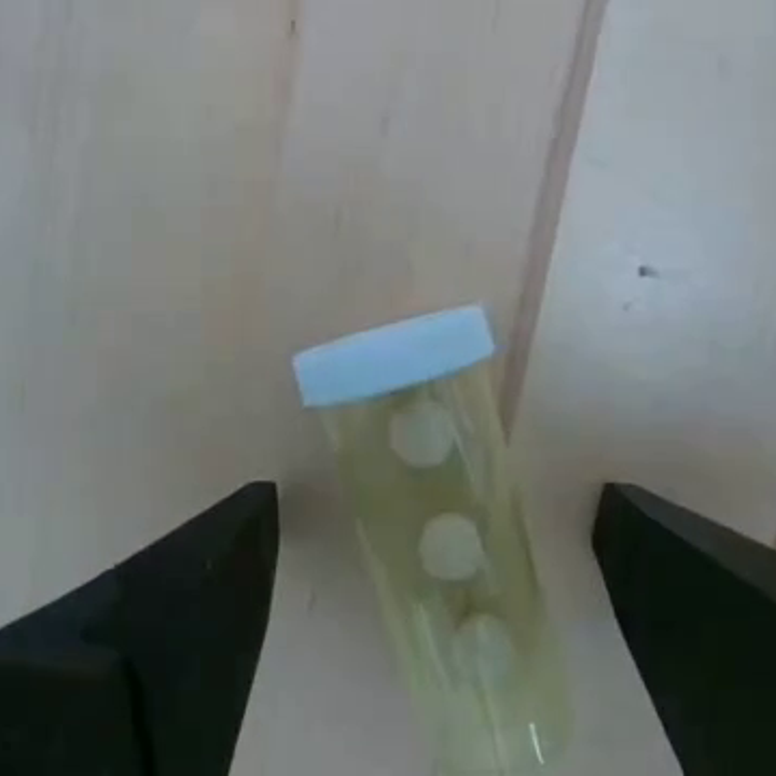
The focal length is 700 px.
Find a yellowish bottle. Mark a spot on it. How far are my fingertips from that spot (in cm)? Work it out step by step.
Where the fingertips would meet: at (447, 510), depth ≈ 10.9 cm
Yellowish bottle: at (395, 380), depth ≈ 9.9 cm
Forward = object depth − fingertip depth = 9.9 − 10.9 = -1.0 cm
Right of the fingertips ≈ -0.8 cm
Down from the fingertips ≈ -2.0 cm
Straight-line distance = √(forward² + right² + down²) = √((-1.0)² + (-0.8)² + (-2.0)²) = 2.4 cm
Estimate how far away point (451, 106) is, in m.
0.098
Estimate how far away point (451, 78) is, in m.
0.097
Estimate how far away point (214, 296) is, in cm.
10.3
